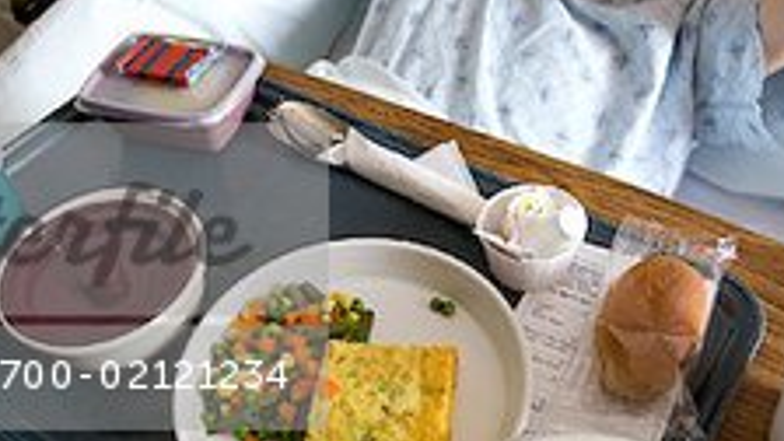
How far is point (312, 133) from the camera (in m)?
0.758
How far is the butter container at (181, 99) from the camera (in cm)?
73.7
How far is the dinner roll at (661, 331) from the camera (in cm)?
57.3
